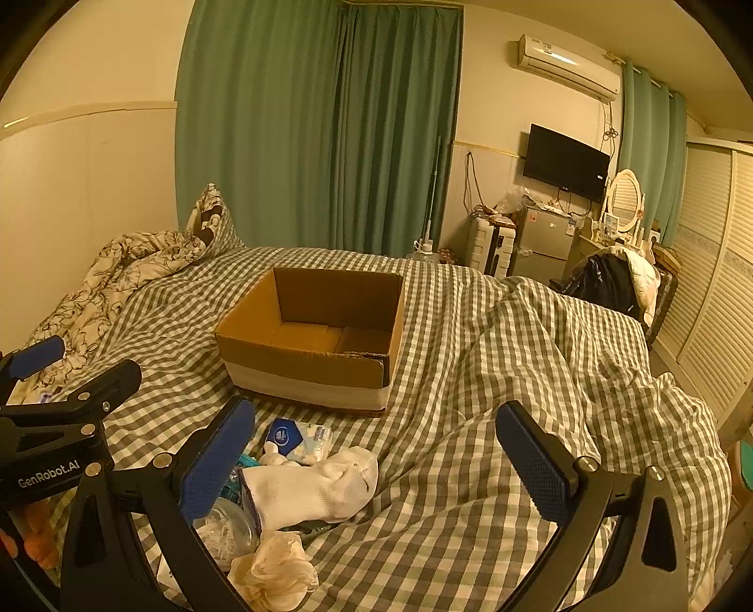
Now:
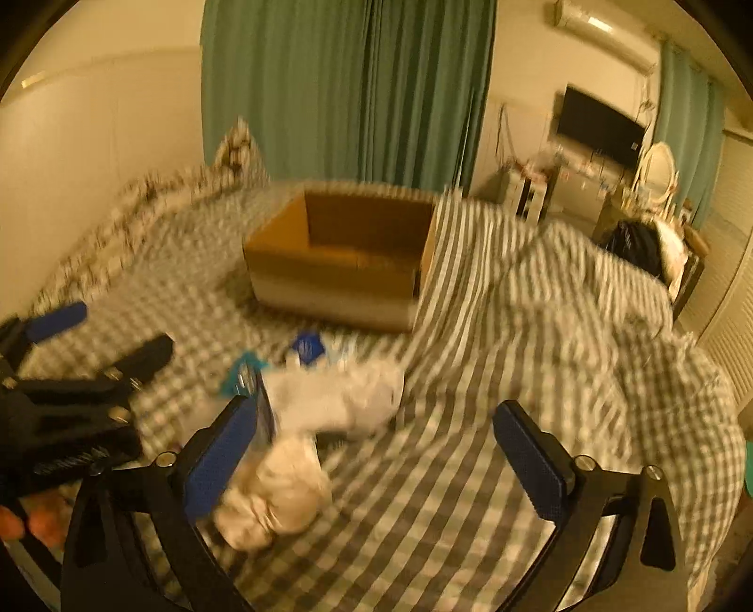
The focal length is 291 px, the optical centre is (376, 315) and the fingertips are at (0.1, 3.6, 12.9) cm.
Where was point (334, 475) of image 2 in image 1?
[318, 559]
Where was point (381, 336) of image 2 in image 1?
[356, 419]
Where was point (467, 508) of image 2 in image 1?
[440, 586]
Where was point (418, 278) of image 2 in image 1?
[387, 364]
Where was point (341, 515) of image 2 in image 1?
[327, 595]
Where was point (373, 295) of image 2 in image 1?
[345, 382]
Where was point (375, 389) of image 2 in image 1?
[350, 481]
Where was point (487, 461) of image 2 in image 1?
[458, 544]
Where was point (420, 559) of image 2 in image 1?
out of view
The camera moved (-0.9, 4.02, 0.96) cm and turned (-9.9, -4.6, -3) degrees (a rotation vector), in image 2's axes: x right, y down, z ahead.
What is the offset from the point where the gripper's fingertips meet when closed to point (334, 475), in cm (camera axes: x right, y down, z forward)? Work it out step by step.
In image 1: (318, 559)
Lens distortion: too large to triangulate
Depth: about 19.4 cm
Right of the camera: about -3.2 cm
Down from the camera: about 12.0 cm
Offset = (right, down, depth) - fingertips = (-3.2, 12.0, 19.4) - (0.1, 3.6, 12.9) = (-3.3, 8.4, 6.5) cm
If I closed now, would that point be between the fingertips? no
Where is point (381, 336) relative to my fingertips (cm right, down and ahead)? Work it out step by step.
In image 1: (356, 419)
Lens distortion: too large to triangulate
Depth: about 36.4 cm
Right of the camera = (x - centre x) * depth / focal length = (381 - 376) * 36.4 / 291 = 0.6 cm
Down from the camera = (y - centre y) * depth / focal length = (336 - 315) * 36.4 / 291 = 2.6 cm
Offset = (right, down, depth) - fingertips = (0.6, 2.6, 36.4) - (0.1, 3.6, 12.9) = (0.5, -1.0, 23.5) cm
If I closed now, would that point be between the fingertips? no
